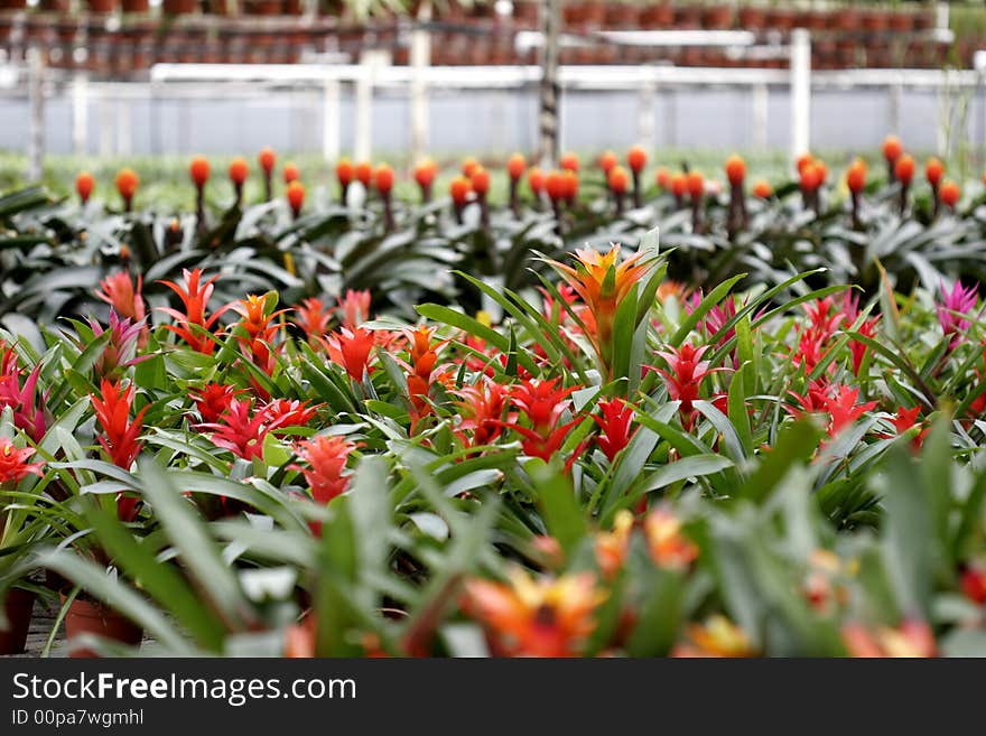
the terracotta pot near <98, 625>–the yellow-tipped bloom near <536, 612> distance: 1.06 meters
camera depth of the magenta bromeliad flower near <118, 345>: 3.23 meters
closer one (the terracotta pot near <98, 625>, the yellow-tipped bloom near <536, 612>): The yellow-tipped bloom
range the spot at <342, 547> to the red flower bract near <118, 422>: 0.88 meters
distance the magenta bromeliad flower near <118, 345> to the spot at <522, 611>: 1.48 meters
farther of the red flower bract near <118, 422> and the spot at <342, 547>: The red flower bract near <118, 422>
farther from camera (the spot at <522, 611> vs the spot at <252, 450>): The spot at <252, 450>
